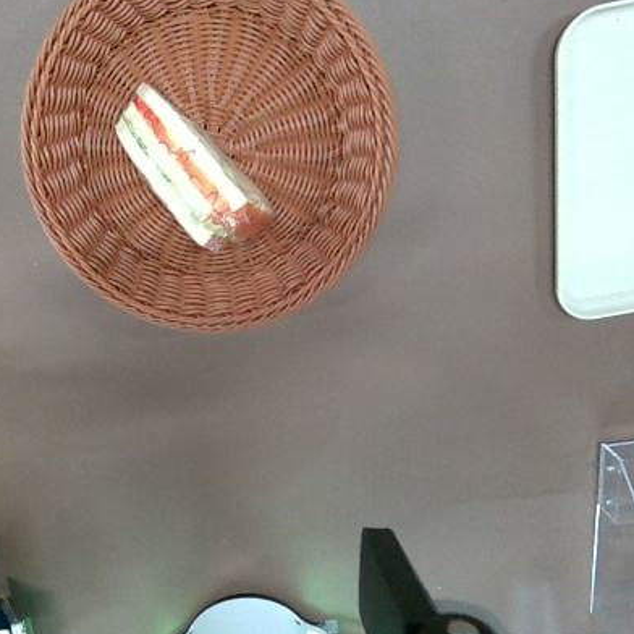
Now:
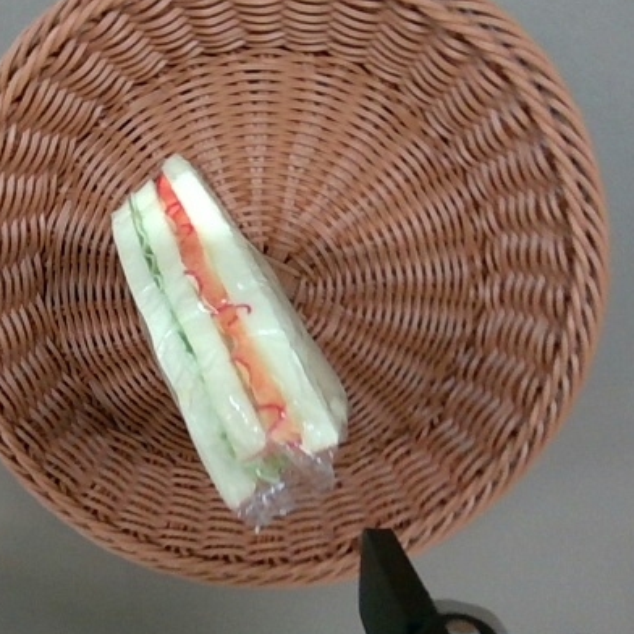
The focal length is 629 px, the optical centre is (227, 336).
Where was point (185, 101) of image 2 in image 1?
[141, 51]
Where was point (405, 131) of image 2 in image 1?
[269, 39]
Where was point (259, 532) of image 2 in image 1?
[240, 298]
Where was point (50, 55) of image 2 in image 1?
[64, 43]
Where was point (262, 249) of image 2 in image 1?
[203, 127]
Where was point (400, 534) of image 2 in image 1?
[317, 275]
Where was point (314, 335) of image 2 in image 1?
[245, 172]
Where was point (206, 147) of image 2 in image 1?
[158, 75]
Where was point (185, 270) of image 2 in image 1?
[159, 142]
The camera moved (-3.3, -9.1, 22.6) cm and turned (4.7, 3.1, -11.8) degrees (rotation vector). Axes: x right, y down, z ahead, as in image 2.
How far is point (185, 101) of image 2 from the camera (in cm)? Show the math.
Match in image 1: (141, 51)
Lens distortion: small
Corrected for the turn = (141, 51) rotated by (-4.7, -3.1, 11.8) degrees = (163, 95)
Disparity in x = 163 - 185 = -22 px
Pixels from centre = 163 - 227 = -64 px
Depth = (focal length * move right - pixels from centre * move ahead) / disparity = (629 * (-3.3) - (-64) * 22.6) / (-22) = (-2075.7 - (-1446.4)) / (-22) = -629.3 / (-22) = 28.6 cm
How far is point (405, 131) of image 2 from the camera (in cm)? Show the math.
Match in image 1: (269, 39)
Lens distortion: small
Corrected for the turn = (269, 39) rotated by (-4.7, -3.1, 11.8) degrees = (287, 111)
Disparity in x = 287 - 405 = -118 px
Pixels from centre = 287 - 227 = 60 px
Depth = (focal length * move right - pixels from centre * move ahead) / disparity = (629 * (-3.3) - 60 * 22.6) / (-118) = (-2075.7 - 1356) / (-118) = -3431.7 / (-118) = 29.1 cm
